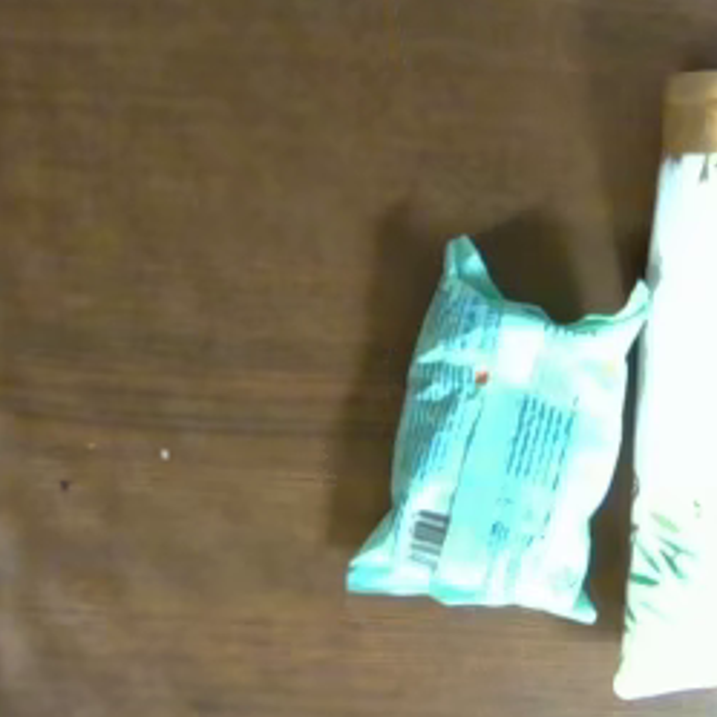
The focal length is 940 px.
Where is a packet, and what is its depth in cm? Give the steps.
Position in the image: (508, 439)
Opposite edges: (470, 602), (519, 307)
Size in the image = sqrt((519 - 470)^2 + (602 - 307)^2) = 299 px
Actual size: about 10.0 cm
Depth = focal length * actual size / size in the image = 940 * 10.0 / 299 = 31.4 cm
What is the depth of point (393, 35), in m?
0.348
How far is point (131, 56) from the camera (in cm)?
34.4
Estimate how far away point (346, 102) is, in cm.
34.6
